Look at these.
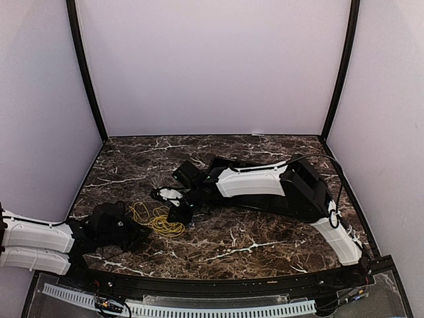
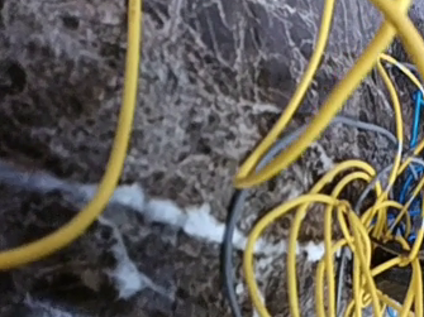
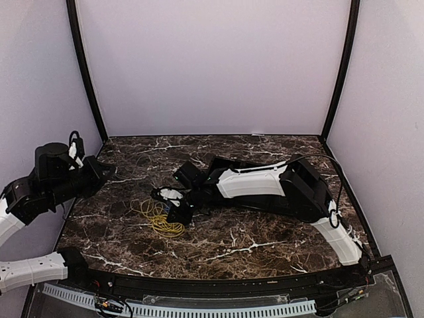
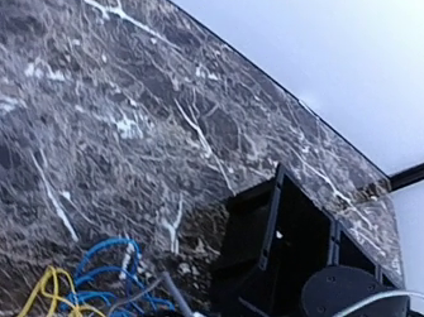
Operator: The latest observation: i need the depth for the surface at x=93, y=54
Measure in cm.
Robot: 45.8 cm
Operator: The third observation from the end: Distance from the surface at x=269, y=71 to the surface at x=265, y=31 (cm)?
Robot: 0.9 cm
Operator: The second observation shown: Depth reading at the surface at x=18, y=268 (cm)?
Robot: 6.1 cm
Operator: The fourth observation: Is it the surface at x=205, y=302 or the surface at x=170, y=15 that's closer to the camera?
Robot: The surface at x=205, y=302
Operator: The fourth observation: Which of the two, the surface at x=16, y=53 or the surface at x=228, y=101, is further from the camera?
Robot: The surface at x=228, y=101
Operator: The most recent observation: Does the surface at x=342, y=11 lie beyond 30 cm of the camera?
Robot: Yes
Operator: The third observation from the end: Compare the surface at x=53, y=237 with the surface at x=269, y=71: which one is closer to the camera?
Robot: The surface at x=53, y=237
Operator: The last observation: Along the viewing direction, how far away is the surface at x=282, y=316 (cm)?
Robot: 47.9 cm
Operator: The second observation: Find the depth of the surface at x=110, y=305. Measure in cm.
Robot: 7.4 cm
